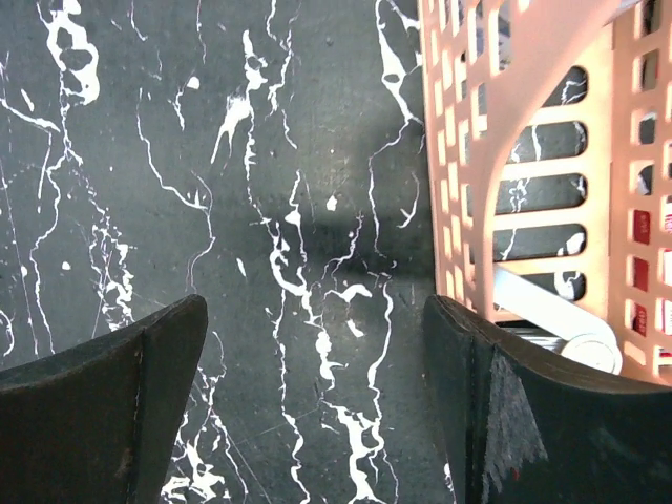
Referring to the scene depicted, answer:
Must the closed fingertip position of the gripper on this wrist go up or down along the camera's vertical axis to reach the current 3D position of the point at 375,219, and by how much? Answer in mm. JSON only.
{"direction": "up", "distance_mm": 35}

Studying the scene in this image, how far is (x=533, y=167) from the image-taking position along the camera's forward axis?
0.634 feet

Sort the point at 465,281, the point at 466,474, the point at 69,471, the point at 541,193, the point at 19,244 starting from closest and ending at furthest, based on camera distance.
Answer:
the point at 69,471 < the point at 466,474 < the point at 465,281 < the point at 541,193 < the point at 19,244

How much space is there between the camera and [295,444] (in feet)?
0.79

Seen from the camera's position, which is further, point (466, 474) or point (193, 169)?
point (193, 169)

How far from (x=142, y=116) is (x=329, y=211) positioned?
107 millimetres

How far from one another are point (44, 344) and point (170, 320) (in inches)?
7.32

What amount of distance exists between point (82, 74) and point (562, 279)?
0.26 m

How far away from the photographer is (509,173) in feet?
0.64

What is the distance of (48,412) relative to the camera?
6.4cm

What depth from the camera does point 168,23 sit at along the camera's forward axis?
0.649 ft

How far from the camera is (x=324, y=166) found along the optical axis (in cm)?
20.6

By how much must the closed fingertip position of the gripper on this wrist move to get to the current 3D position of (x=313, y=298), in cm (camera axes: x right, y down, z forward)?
(-0.4, 0.6, 7.2)

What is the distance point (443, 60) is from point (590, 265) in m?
0.12

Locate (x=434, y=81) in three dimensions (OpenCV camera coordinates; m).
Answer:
(0.042, -0.075, 0.176)

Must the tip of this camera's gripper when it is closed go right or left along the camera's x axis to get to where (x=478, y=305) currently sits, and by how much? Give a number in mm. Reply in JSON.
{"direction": "right", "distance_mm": 57}

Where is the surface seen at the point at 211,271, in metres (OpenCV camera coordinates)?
(-0.068, 0.008, 0.223)

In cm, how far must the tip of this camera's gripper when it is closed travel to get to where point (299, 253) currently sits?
7.1

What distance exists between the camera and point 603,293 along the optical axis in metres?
0.20

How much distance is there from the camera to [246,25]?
0.20m

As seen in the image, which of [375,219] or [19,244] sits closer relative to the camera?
[375,219]

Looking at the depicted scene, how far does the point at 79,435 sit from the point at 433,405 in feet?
0.63

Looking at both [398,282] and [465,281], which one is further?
[398,282]

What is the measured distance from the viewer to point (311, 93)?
0.653 ft

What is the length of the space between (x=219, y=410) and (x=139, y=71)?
0.619 feet

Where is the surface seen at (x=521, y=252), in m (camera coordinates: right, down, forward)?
(0.092, -0.002, 0.204)

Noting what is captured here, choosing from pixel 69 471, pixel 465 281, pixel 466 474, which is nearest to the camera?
pixel 69 471
